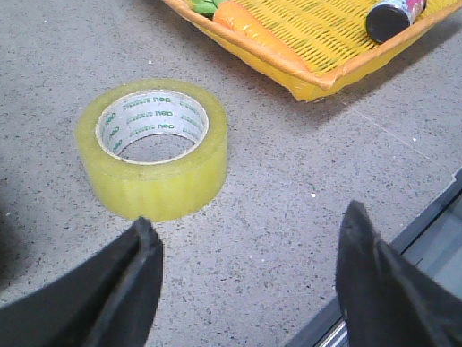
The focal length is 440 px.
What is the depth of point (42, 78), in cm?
43.4
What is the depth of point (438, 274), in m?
1.104
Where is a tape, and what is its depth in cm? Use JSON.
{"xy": [165, 190], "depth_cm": 30.5}
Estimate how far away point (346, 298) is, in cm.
11.2
